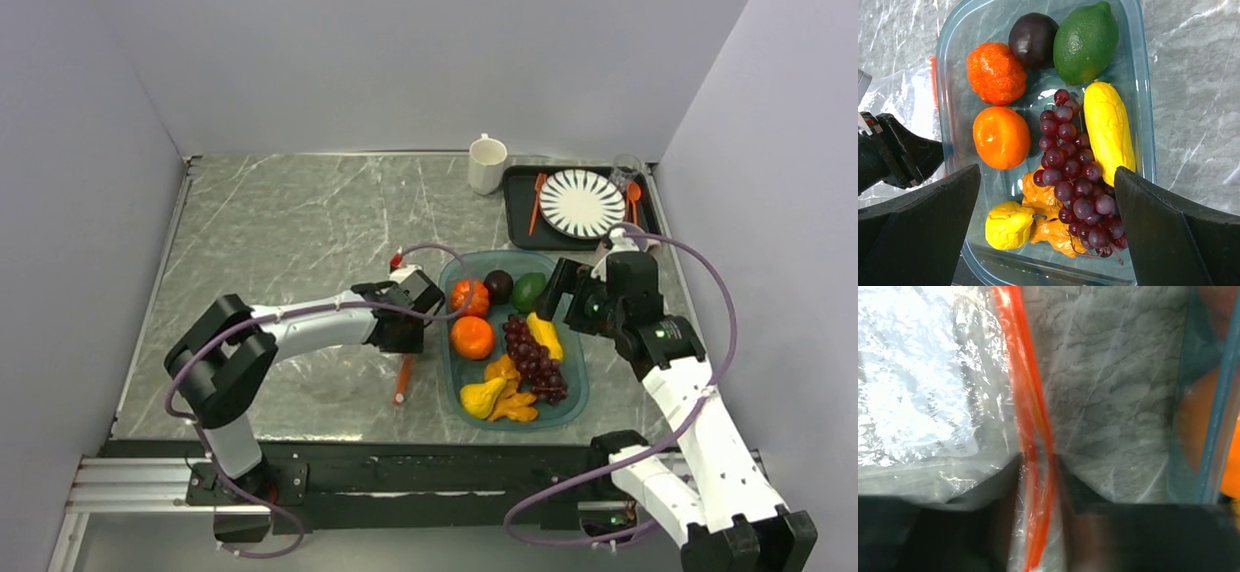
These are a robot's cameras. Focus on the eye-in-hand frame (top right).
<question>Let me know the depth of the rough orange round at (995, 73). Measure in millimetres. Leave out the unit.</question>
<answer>278</answer>
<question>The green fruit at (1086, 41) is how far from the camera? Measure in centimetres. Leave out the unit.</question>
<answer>23</answer>
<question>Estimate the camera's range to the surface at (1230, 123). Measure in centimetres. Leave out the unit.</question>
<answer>24</answer>
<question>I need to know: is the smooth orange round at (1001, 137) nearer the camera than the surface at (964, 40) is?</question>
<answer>yes</answer>
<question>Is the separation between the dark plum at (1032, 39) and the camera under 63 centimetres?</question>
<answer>yes</answer>
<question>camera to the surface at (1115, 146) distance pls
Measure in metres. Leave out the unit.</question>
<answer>0.24</answer>
